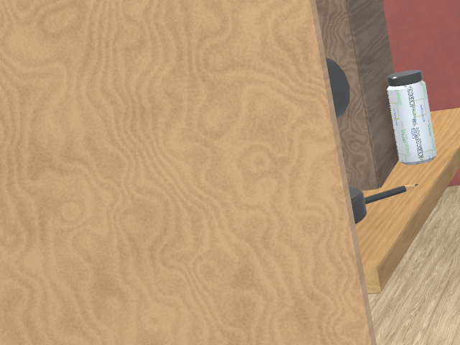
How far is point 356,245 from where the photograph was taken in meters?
1.294

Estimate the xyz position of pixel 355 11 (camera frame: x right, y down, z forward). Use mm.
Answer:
(184, -237, 1779)

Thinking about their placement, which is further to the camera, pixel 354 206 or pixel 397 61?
pixel 397 61

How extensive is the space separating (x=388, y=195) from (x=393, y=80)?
23.8 cm

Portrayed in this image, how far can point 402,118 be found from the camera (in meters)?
1.890

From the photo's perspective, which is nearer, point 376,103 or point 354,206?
point 354,206

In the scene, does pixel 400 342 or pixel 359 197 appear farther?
pixel 400 342

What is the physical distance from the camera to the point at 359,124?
1.777 metres

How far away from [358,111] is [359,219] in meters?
0.217

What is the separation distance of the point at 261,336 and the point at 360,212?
1.103 feet

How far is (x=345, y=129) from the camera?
178.5cm

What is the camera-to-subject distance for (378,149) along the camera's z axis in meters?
1.814

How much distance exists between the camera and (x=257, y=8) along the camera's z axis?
125.3 cm

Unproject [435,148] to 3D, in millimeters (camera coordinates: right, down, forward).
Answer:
(324, -38, 1911)

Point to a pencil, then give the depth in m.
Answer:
[388, 193], 1.725 m

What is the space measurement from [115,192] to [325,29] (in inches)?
20.88

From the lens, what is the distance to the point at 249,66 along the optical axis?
1.271 meters

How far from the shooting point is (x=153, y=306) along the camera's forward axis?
4.530 feet
